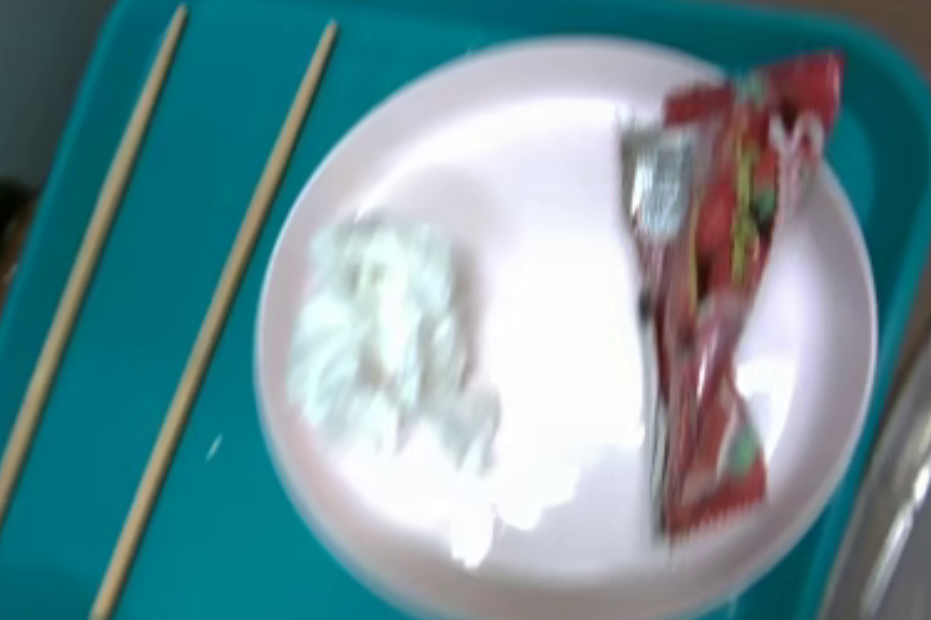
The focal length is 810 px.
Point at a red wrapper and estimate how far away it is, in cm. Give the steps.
Location: (723, 168)
Opposite edges: (659, 503), (739, 80)
Span in pixels = sqrt((739 - 659)**2 + (503 - 80)**2) = 430 px
Real span ~ 12.3 cm
Depth = focal length * real span / span in pixels = 810 * 12.3 / 430 = 23.2 cm
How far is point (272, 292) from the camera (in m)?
0.28
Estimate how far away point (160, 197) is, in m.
0.32
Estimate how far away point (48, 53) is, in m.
0.33
